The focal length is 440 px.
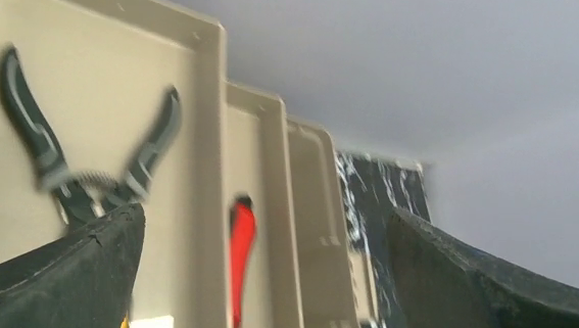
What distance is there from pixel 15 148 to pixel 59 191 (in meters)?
0.039

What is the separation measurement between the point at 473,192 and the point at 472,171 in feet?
0.149

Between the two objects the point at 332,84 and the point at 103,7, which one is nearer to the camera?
the point at 103,7

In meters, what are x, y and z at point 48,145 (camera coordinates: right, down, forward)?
(-0.158, -0.012, 0.281)

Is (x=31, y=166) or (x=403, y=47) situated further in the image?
(x=403, y=47)

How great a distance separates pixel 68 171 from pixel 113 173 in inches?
1.29

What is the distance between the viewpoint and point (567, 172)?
80.8cm

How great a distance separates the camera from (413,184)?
3.088 feet

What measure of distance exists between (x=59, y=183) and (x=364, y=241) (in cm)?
58.0

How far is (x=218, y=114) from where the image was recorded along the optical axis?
0.353m

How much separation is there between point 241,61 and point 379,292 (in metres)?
0.453

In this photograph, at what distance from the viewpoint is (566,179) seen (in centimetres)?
80.9

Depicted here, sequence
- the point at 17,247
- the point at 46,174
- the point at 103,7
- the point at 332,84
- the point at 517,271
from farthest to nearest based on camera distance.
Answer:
the point at 332,84, the point at 103,7, the point at 46,174, the point at 17,247, the point at 517,271

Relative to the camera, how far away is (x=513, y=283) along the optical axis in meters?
0.084

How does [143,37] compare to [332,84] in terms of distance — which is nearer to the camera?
[143,37]

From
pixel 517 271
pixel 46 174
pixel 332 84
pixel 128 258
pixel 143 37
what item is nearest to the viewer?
pixel 517 271

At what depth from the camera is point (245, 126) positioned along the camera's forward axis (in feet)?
1.651

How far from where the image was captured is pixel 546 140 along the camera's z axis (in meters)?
0.842

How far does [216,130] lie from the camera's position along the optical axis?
0.348 m

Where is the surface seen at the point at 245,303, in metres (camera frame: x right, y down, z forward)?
(-0.042, 0.133, 0.419)

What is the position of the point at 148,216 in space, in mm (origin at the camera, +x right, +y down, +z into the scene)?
(-104, 38, 320)

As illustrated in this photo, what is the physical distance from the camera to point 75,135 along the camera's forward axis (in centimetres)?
30.4

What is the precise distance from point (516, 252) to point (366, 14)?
607mm
